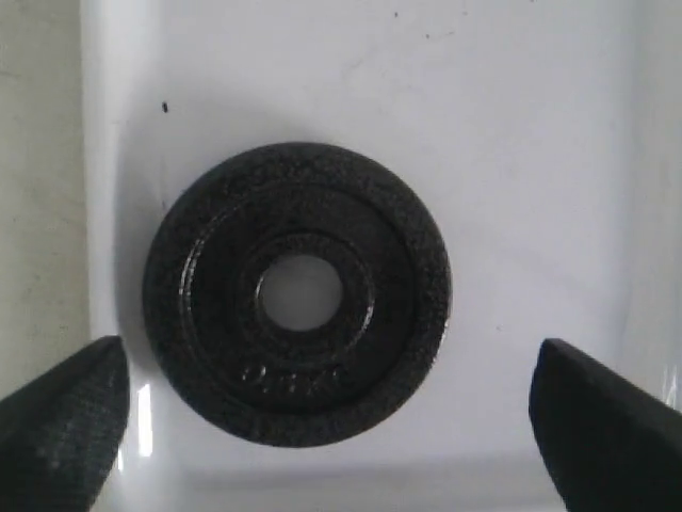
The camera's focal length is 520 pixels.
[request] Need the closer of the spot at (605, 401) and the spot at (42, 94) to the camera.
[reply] the spot at (605, 401)
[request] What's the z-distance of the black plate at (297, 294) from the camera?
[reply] 6.4 inches
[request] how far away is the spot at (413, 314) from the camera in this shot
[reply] 6.2 inches
